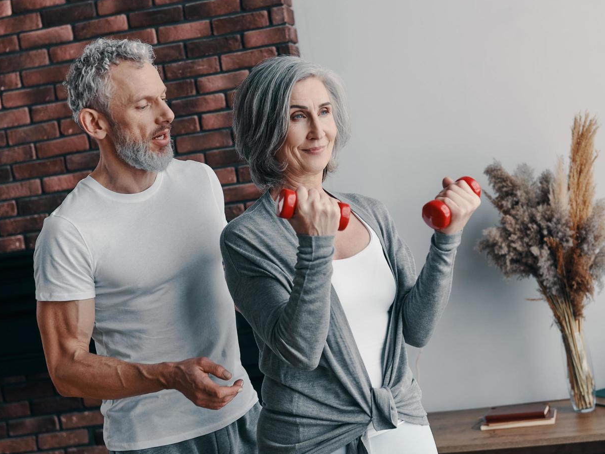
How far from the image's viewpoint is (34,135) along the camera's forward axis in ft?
9.23

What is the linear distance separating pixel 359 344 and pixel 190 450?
55 cm

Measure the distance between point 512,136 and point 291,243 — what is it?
158 cm

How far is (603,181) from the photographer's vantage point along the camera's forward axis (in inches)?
103

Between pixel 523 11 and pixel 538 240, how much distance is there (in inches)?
33.3

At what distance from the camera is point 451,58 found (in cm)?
268

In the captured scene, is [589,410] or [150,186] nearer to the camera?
[150,186]

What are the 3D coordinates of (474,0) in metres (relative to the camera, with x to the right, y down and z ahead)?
(0.64, -0.83, 2.66)

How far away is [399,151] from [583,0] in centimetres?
84

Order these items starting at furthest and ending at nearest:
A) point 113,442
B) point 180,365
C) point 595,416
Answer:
point 595,416 > point 113,442 > point 180,365

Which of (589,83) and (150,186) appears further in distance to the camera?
(589,83)

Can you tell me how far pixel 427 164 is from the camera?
272 cm

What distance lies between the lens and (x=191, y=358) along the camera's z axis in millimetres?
1448

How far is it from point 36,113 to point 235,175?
2.77 ft

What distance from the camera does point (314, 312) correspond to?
121 cm

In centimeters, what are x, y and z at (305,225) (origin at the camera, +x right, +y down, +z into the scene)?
(0, 0, 120)

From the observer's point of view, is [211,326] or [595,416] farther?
[595,416]

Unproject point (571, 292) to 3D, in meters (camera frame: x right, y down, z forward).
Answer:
(0.92, 0.22, 2.48)

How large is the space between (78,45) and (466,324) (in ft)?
6.08

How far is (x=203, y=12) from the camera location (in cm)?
268

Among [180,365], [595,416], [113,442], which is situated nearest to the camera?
[180,365]

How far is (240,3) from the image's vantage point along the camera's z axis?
105 inches

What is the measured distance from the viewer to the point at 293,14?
277cm
